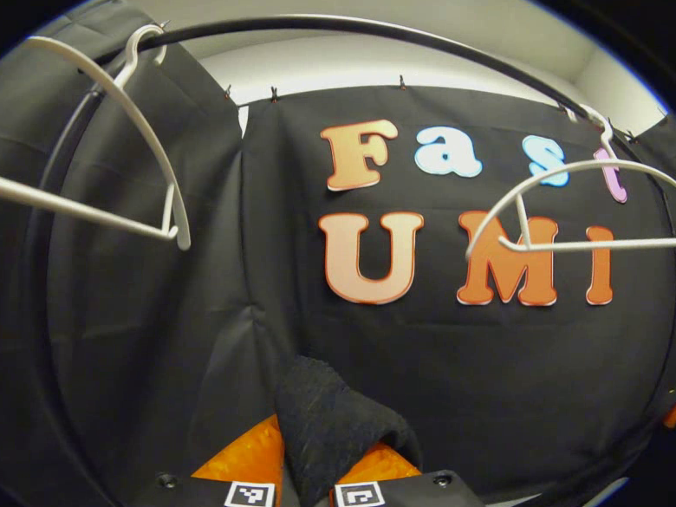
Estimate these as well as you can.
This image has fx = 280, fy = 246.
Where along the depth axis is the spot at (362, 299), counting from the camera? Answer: 89.9 centimeters.
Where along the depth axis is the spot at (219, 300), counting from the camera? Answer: 84.3 centimeters.
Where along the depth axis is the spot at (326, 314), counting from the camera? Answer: 93.5 centimeters.
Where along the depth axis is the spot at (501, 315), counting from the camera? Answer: 74.1 centimeters.
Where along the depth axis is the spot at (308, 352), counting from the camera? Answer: 93.7 centimeters.
